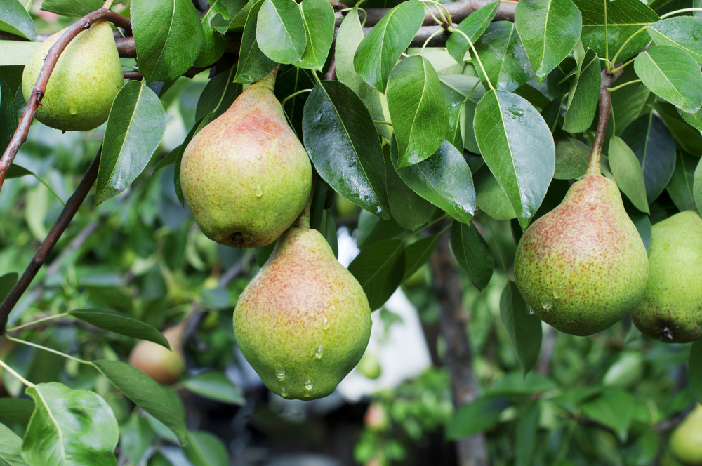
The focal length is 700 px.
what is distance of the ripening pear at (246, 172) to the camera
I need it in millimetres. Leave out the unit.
343
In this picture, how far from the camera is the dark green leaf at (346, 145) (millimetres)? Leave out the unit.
382
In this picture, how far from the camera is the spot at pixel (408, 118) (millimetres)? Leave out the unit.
360
